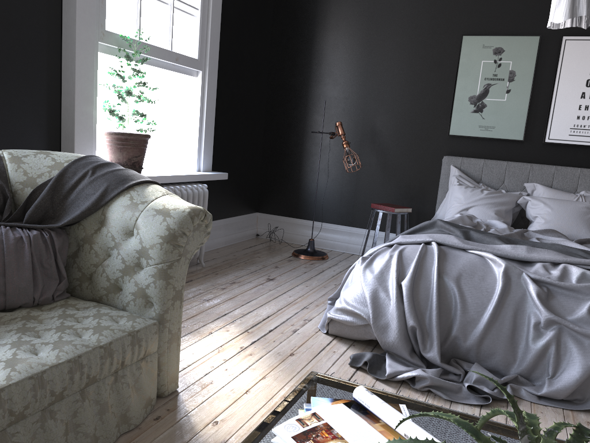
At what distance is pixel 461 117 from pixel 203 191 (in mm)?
2926

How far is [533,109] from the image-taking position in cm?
537

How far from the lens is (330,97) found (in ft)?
20.4

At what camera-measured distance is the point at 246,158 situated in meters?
6.34

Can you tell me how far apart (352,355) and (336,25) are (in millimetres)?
4377

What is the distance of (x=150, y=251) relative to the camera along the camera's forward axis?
7.97 ft

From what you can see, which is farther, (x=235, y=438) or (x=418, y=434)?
(x=235, y=438)

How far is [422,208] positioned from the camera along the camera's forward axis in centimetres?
596

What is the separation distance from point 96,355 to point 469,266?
7.59ft

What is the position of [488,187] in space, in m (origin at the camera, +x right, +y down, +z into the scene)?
(2.03, -0.47, 5.36)

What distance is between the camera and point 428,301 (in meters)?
3.20

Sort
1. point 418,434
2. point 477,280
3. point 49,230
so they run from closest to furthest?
point 418,434
point 49,230
point 477,280

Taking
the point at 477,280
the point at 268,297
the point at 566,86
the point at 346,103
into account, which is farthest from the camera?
the point at 346,103

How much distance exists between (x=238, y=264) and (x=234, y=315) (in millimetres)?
1542

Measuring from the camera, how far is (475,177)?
5.52 metres

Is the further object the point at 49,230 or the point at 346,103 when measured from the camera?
the point at 346,103

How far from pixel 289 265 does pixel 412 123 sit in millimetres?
2183

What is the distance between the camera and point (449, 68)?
5.65 metres

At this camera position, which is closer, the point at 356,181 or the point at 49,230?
the point at 49,230

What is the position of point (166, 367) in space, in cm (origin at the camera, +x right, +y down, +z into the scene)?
(-63, 67, 250)

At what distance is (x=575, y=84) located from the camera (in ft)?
16.9

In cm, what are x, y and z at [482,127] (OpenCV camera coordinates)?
(204, -113, 554)

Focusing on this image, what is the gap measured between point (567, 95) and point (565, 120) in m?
0.25
